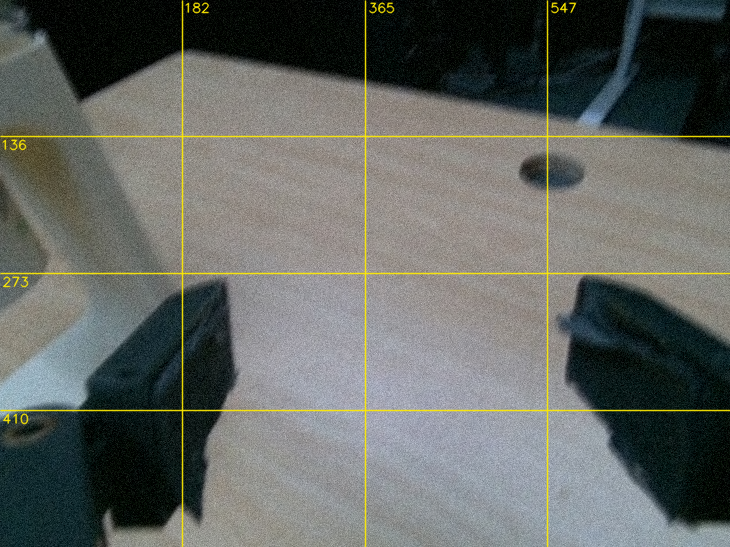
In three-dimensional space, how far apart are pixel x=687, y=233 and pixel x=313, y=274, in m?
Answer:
0.26 m.
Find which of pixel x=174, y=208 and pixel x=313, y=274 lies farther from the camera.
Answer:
Pixel x=174, y=208.
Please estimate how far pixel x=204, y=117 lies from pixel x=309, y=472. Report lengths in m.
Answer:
0.42 m.
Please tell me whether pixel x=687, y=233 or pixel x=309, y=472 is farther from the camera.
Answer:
Pixel x=687, y=233.
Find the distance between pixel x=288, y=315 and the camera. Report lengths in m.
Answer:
0.32 m.
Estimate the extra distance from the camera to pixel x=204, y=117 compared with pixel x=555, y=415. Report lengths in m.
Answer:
0.28 m.
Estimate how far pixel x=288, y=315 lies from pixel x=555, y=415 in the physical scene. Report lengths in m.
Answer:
0.17 m.
